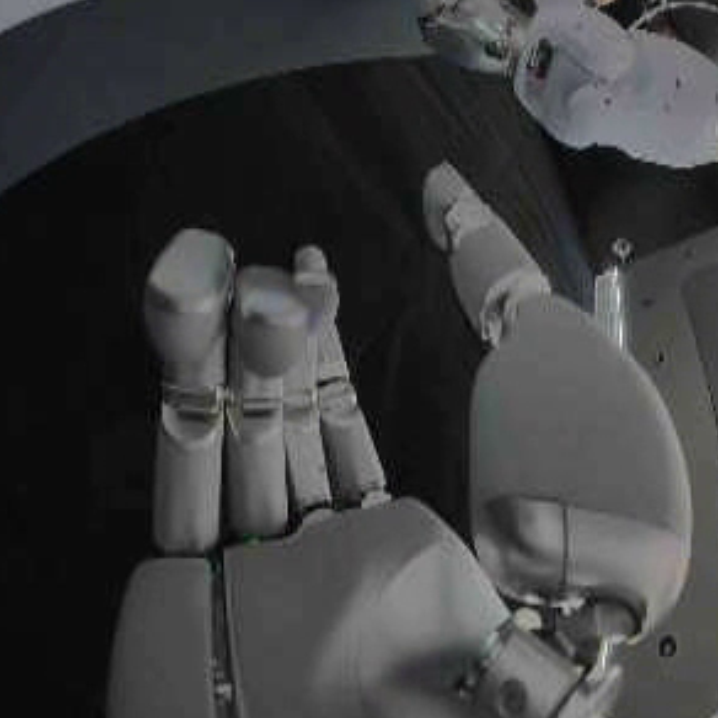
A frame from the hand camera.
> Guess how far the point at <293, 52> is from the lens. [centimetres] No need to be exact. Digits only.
33
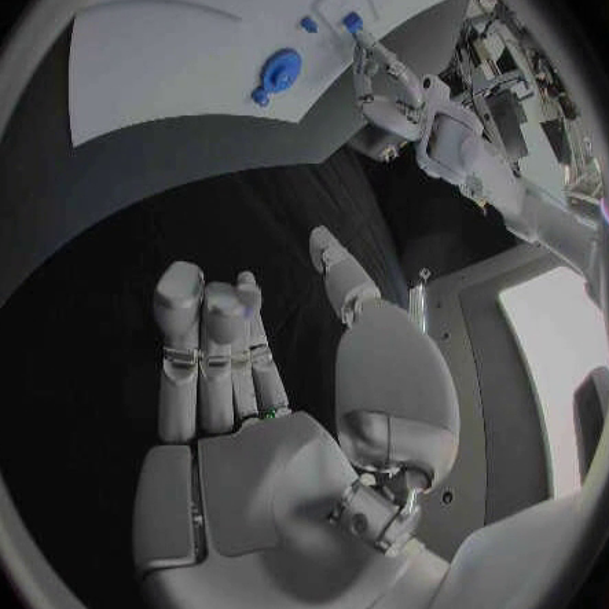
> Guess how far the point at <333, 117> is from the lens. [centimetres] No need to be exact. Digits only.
42
